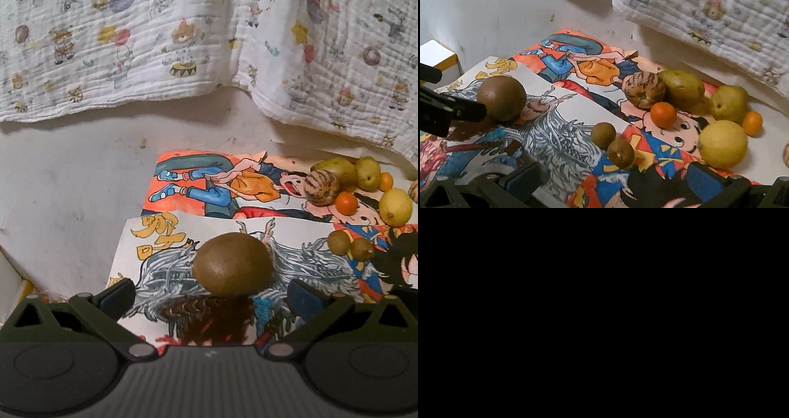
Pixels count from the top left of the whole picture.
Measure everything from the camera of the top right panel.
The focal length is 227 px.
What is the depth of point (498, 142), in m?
0.22
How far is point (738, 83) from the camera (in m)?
0.32
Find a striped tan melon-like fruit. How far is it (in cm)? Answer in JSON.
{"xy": [643, 89], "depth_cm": 28.5}
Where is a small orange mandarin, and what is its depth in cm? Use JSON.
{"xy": [663, 114], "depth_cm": 27.4}
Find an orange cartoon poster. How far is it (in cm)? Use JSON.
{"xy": [581, 57], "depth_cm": 38.0}
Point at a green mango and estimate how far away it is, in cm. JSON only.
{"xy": [682, 89], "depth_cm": 29.3}
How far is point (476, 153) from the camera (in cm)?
20.4
